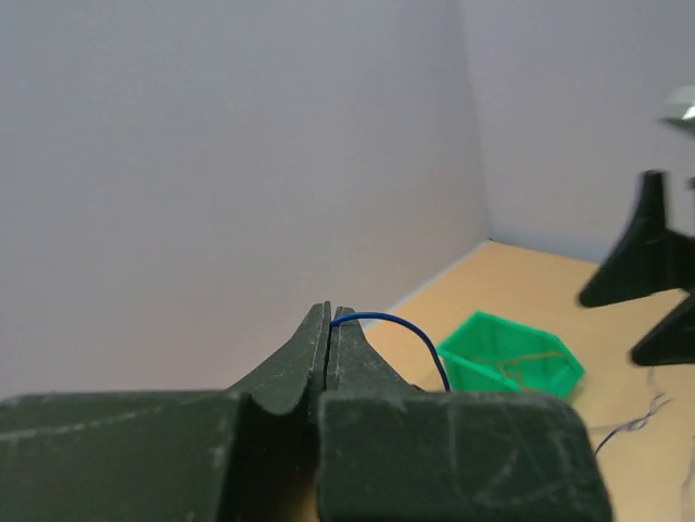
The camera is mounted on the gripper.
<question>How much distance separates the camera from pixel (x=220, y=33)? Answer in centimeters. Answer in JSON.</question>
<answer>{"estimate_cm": 60.5}</answer>
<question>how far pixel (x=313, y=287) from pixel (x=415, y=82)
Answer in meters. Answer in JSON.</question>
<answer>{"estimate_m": 0.449}</answer>
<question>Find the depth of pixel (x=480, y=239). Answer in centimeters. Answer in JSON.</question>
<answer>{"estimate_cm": 106.9}</answer>
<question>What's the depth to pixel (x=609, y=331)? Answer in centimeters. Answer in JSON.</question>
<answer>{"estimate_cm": 70.1}</answer>
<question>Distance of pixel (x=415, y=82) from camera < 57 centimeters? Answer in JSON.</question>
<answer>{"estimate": false}</answer>
